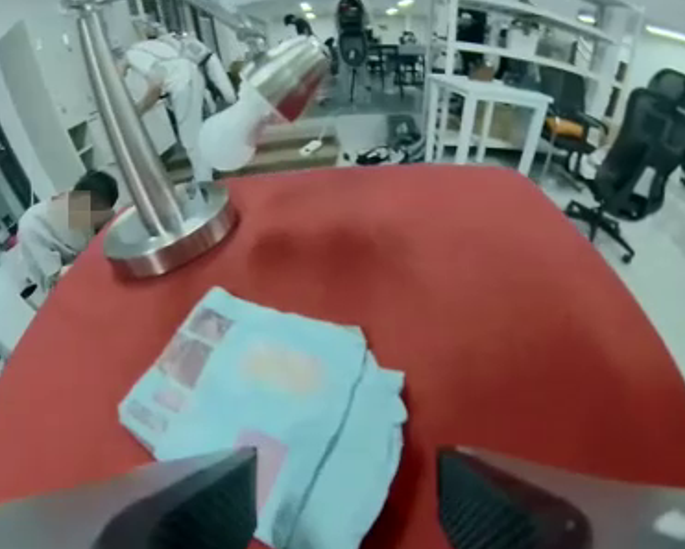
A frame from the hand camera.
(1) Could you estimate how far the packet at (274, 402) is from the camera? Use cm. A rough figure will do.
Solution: 12 cm
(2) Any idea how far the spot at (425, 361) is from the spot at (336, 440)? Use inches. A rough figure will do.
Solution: 3 in
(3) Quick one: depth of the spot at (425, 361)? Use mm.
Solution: 146 mm
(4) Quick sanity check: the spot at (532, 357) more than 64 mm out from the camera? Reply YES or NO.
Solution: YES
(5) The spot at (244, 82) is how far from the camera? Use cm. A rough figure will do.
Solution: 18 cm
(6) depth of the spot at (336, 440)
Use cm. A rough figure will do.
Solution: 11 cm
